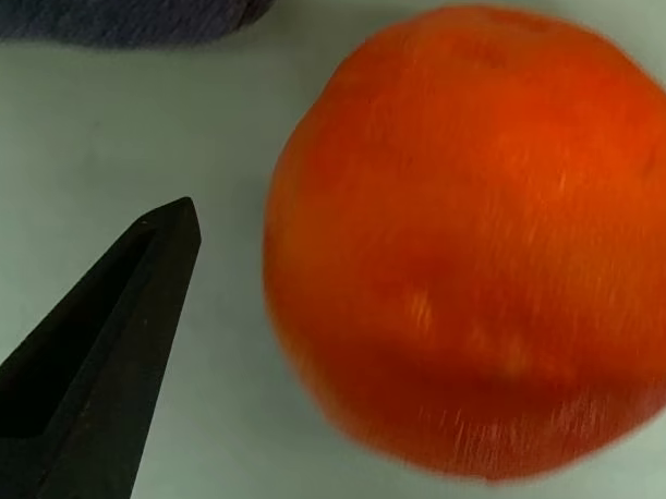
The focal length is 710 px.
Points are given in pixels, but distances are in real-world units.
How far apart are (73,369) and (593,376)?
2.52 inches

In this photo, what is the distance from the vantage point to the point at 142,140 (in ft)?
0.507

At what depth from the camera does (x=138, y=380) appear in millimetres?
97

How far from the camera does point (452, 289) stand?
0.271 feet

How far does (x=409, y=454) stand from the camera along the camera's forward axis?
0.312 feet

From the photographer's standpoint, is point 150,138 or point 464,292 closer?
point 464,292

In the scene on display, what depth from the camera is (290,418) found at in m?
0.176

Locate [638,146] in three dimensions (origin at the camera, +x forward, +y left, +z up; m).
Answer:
(0.083, -0.037, 0.013)

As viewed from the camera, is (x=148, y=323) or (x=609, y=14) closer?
(x=148, y=323)

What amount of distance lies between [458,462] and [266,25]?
0.095 metres

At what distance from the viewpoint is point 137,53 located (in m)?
0.148

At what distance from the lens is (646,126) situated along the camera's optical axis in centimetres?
8.5

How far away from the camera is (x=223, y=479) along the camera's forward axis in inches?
7.22

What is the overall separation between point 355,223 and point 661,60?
9.3 centimetres

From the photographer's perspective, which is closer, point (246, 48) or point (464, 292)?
point (464, 292)

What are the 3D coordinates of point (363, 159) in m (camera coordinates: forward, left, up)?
(0.085, -0.004, 0.011)

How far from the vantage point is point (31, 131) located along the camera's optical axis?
0.156 metres

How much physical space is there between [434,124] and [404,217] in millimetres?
12

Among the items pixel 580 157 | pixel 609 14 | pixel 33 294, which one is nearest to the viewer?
pixel 580 157

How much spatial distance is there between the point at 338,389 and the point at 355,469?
3.76 inches

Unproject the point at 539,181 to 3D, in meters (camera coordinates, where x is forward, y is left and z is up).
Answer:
(0.081, -0.024, 0.008)

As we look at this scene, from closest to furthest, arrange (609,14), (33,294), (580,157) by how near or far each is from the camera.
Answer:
(580,157) → (609,14) → (33,294)

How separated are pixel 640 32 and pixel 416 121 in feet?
0.269
